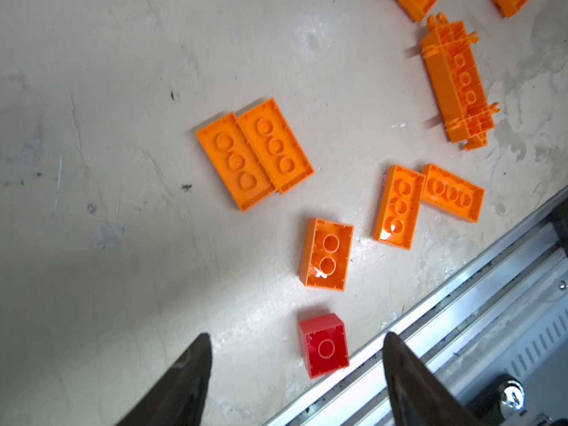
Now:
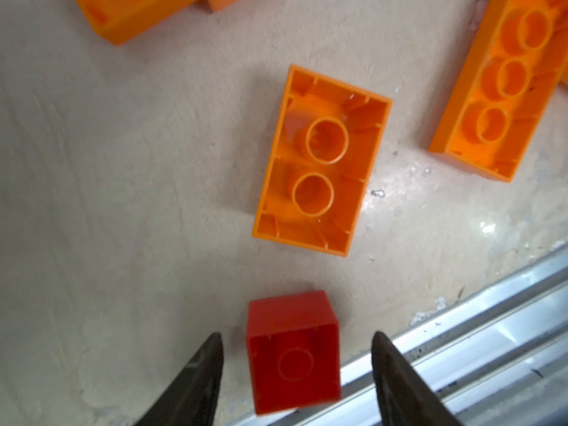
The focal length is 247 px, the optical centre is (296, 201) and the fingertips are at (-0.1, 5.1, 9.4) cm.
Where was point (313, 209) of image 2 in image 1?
[328, 272]
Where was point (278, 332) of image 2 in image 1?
[318, 331]
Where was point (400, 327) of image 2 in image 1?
[375, 332]
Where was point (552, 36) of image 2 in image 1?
[413, 189]
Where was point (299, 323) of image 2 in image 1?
[327, 325]
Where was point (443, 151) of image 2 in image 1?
[379, 238]
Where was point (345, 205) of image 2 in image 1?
[341, 269]
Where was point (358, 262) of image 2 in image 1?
[349, 296]
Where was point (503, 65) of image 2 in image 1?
[396, 202]
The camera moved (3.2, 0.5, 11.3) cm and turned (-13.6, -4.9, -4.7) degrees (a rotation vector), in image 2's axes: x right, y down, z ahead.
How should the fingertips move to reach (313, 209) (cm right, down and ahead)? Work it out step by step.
Same point in image 1: (328, 272)
Lens distortion: small
Without the rotation = (328, 272) rotated by (13.6, 4.9, 4.7) degrees = (345, 215)
Disparity in x = 345 - 313 = 32 px
Pixels from centre = 345 - 296 = 49 px
Depth = (focal length * move right - pixels from centre * move ahead) / disparity = (247 * 3.2 - 49 * 11.3) / 32 = (790.4 - 553.7) / 32 = 236.7 / 32 = 7.4 cm
Right of the camera = (x - centre x) * depth / focal length = (313 - 296) * 7.4 / 247 = 0.5 cm
Down from the camera = (y - centre y) * depth / focal length = (209 - 201) * 7.4 / 247 = 0.2 cm
Offset = (right, down, depth) - fingertips = (0.5, 0.2, 7.4) - (-0.1, 5.1, 9.4) = (0.6, -4.9, -2.0) cm
Between the fingers? no
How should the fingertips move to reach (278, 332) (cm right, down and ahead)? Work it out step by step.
Same point in image 1: (318, 331)
Lens distortion: small, but non-square pixels can throw off triangulation
Depth ≈ 8.3 cm
Right of the camera ≈ -0.6 cm
Down from the camera ≈ 4.1 cm
Offset = (right, down, depth) - fingertips = (-0.6, 4.1, 8.3) - (-0.1, 5.1, 9.4) = (-0.5, -1.0, -1.1) cm
Between the fingers? maybe
